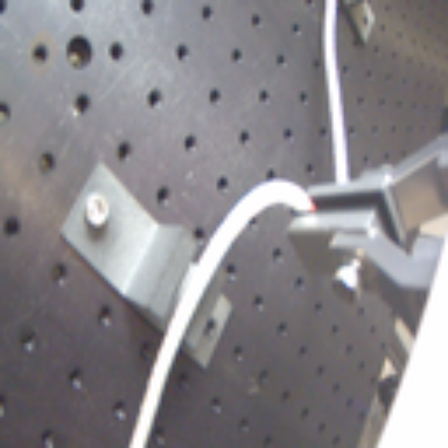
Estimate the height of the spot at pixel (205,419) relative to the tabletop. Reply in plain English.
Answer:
It's 0.0 centimetres up.
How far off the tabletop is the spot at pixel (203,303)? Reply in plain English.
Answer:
It's 2.9 centimetres up.
